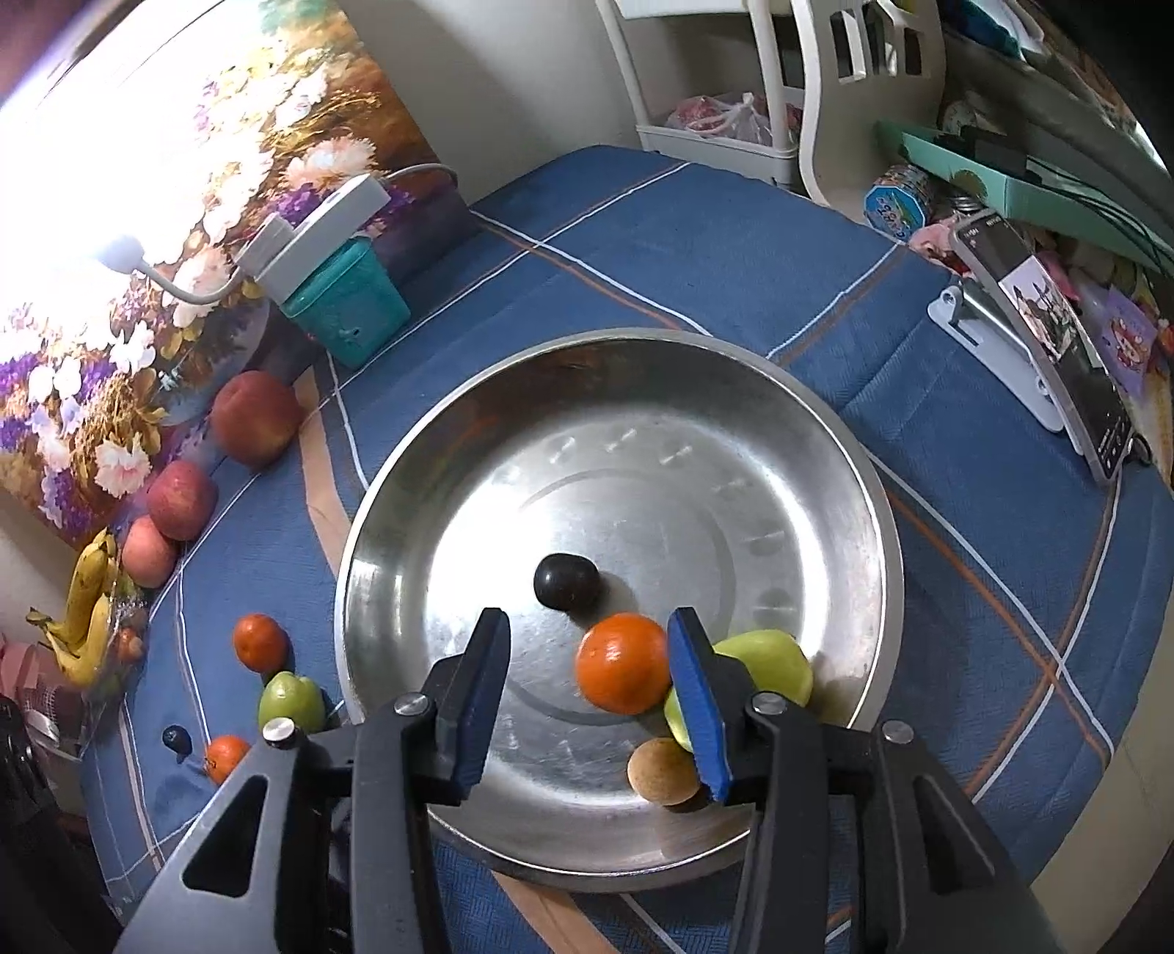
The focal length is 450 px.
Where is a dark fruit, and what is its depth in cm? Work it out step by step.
Location: (569, 584)
Opposite edges: (533, 582), (602, 582)
Span in pixels = 602 − 533 = 69 px
Physical span ≈ 2.8 cm
Distance from the camera = focal length × physical span / span in pixels = 450 × 2.8 / 69 = 18.3 cm
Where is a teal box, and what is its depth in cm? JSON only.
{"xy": [348, 306], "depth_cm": 28.0}
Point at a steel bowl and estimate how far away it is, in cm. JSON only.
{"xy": [670, 459], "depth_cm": 20.4}
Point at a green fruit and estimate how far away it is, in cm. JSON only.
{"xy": [295, 697], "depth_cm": 17.7}
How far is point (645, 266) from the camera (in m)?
0.273
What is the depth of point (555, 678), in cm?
17.7
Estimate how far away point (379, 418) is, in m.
0.273
